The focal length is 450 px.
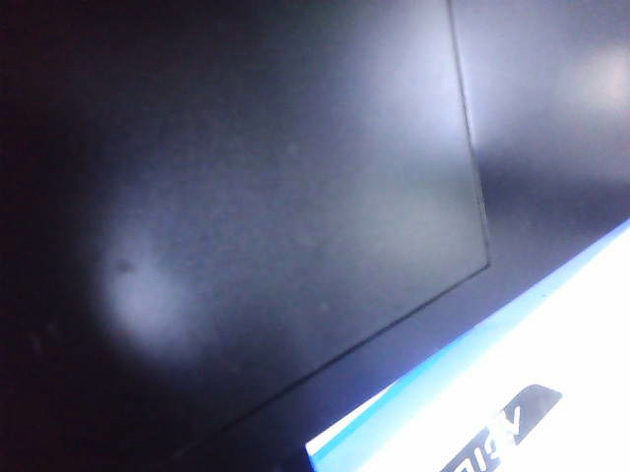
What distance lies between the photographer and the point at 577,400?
261 mm

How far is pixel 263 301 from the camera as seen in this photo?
66 millimetres

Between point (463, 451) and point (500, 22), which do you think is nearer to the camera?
point (500, 22)

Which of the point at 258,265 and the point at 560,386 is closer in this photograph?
the point at 258,265

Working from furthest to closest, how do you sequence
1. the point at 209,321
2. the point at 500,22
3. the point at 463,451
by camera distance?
the point at 463,451
the point at 500,22
the point at 209,321

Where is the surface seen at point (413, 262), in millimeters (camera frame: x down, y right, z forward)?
(4, 16, 80)

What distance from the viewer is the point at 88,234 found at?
5.2 cm

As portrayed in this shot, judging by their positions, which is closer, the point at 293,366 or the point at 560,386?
the point at 293,366

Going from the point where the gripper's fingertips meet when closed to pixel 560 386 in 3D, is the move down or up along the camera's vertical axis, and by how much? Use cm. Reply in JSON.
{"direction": "down", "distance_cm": 5.0}

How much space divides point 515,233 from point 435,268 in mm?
24

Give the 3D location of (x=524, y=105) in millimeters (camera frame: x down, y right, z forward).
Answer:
(-27, 40, 91)

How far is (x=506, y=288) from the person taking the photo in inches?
3.77

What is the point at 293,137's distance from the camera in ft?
0.211

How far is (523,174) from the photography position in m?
0.094

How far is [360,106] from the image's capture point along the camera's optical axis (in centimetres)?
7.0

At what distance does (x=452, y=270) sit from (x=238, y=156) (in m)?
0.048

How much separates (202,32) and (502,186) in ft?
0.209

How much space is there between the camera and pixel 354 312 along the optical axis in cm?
7.5

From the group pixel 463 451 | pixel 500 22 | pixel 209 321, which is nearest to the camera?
pixel 209 321

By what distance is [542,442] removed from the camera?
24.7 cm

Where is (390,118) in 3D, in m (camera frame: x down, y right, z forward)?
(-0.019, 0.011, 0.073)

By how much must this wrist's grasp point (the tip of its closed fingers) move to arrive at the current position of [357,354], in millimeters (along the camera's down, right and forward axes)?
(-18, 15, -18)

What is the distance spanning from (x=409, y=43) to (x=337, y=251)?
1.41 inches

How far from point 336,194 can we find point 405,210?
0.048ft

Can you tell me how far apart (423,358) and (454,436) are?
177 mm

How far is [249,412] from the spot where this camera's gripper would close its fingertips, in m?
0.030

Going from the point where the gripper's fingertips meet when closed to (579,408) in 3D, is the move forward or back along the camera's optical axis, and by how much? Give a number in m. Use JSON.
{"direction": "forward", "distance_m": 0.165}
